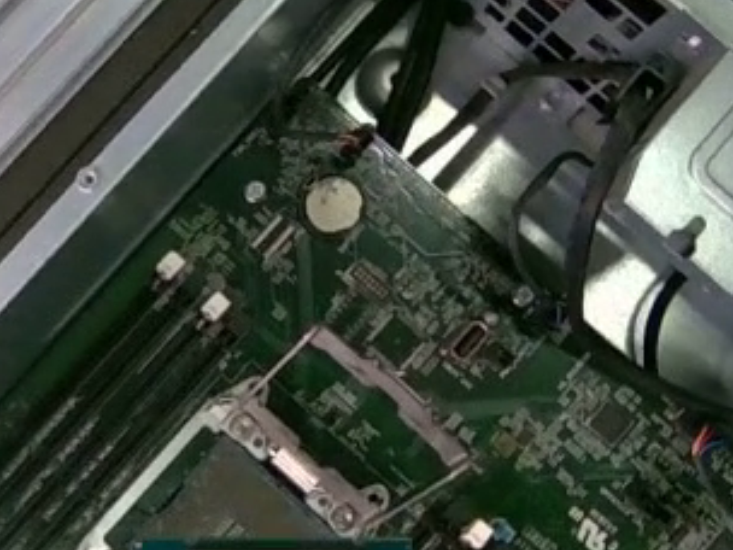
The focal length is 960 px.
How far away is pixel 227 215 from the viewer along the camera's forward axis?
33.6 cm

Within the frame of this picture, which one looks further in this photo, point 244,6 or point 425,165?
point 425,165

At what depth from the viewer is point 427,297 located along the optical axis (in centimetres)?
34.4

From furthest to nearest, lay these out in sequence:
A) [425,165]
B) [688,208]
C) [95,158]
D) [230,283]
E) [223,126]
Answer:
1. [425,165]
2. [230,283]
3. [223,126]
4. [688,208]
5. [95,158]

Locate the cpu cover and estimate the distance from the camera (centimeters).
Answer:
(394, 394), 33.8 centimeters

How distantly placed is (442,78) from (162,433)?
0.555 ft

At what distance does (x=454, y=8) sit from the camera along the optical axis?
1.199ft

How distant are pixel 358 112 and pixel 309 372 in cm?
10.0

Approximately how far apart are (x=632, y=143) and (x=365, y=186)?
0.322 ft

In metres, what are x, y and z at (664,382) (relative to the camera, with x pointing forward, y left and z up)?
(0.345, -0.100, -0.037)

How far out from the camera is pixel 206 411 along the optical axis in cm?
32.8

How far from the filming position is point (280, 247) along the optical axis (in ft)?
1.11

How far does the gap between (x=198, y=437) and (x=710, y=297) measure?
0.19 metres

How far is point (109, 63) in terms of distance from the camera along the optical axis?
0.18 metres

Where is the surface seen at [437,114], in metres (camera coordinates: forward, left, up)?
(0.368, -0.026, 0.061)

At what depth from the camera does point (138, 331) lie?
12.82 inches

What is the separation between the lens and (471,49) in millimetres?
373

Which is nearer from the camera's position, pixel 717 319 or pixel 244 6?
pixel 244 6
